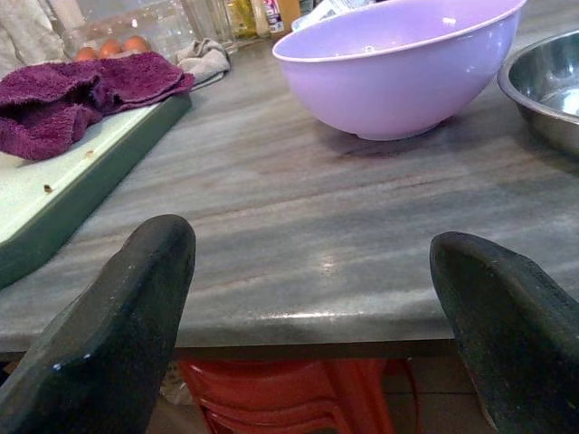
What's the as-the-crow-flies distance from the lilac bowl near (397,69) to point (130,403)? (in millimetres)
I'd say 168 millimetres.
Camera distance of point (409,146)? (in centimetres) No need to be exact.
About 22 centimetres from the camera.
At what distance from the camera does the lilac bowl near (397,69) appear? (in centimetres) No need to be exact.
The camera is 17 centimetres from the lilac bowl near (397,69).
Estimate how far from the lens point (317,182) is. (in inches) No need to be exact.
Approximately 9 inches.
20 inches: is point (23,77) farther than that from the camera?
No
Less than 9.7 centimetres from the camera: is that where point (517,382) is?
Yes
